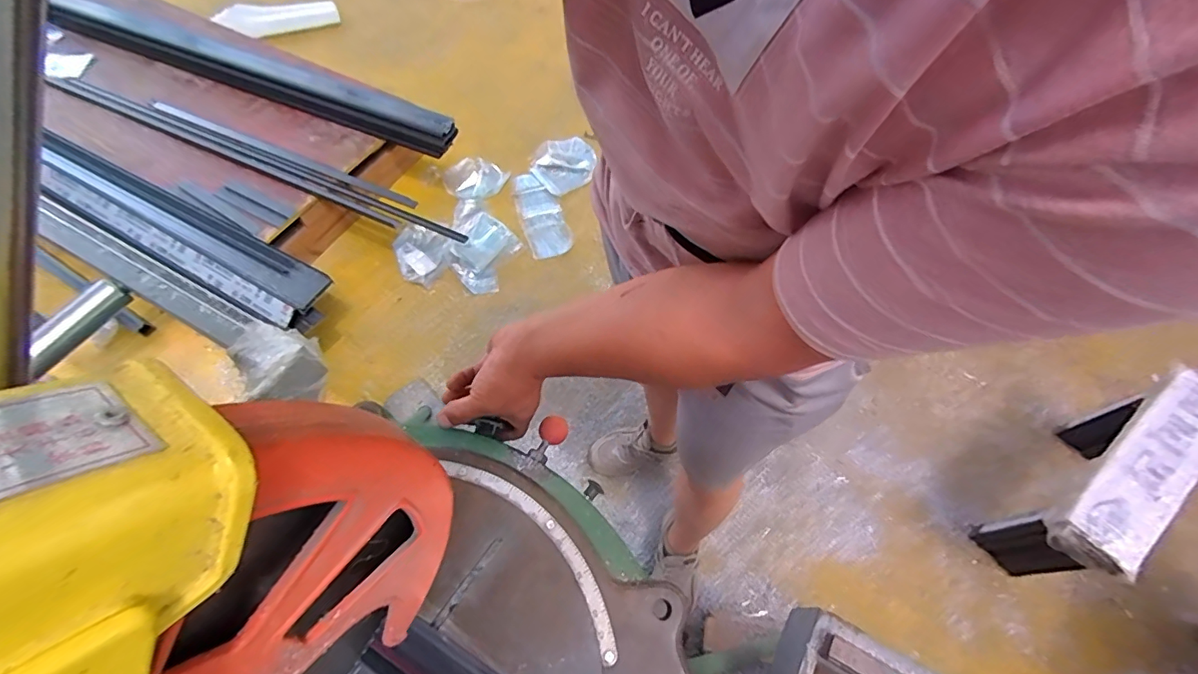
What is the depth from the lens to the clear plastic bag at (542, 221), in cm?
166.2
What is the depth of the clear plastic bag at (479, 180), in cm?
169.6
